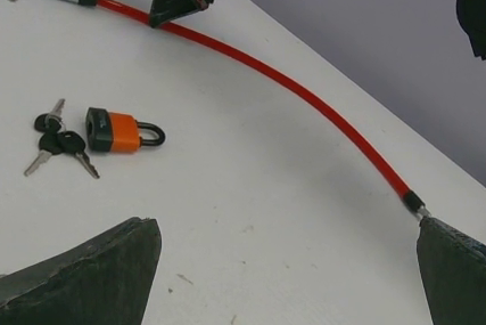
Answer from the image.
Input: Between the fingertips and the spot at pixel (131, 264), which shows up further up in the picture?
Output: The fingertips are further up in the picture.
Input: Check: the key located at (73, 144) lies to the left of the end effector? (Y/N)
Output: Y
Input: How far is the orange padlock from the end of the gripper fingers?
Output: I'd put it at 30.3 cm.
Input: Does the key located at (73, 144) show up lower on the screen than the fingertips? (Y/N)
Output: N.
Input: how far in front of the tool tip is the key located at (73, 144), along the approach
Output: Roughly 18.7 cm.
